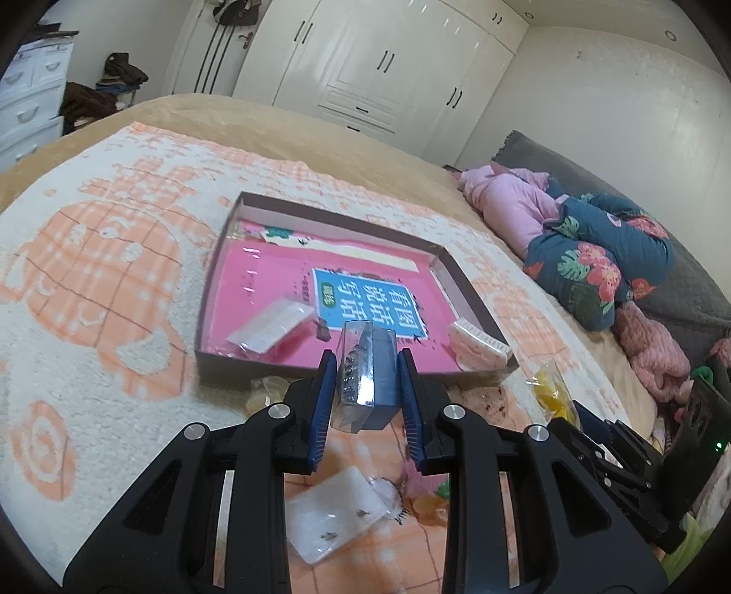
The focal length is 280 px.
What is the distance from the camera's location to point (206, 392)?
154mm

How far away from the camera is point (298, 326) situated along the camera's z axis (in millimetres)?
213

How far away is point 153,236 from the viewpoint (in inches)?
8.76

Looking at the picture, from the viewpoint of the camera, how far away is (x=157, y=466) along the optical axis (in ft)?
0.151

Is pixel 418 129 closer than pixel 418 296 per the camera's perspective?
No

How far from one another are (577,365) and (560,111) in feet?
7.590

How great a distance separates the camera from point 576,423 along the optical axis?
169 millimetres

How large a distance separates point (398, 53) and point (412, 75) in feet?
0.861

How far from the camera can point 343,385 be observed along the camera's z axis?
0.328 ft

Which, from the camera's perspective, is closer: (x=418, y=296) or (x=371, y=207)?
(x=418, y=296)

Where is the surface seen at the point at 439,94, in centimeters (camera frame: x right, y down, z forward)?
(73.6, -194.9, 222.6)

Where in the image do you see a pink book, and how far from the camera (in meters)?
(366, 297), 0.301 meters

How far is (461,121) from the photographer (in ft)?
8.053

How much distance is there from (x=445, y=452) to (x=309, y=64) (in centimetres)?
273.8

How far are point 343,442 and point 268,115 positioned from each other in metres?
1.262

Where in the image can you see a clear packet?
(270, 327)

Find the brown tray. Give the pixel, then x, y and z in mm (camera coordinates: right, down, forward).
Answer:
(272,370), at (-55, 47, 157)

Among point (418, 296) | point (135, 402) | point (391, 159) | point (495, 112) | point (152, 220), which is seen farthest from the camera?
point (495, 112)

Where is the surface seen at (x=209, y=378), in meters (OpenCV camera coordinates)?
(-0.100, 0.056, 0.155)

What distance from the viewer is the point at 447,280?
1.306ft
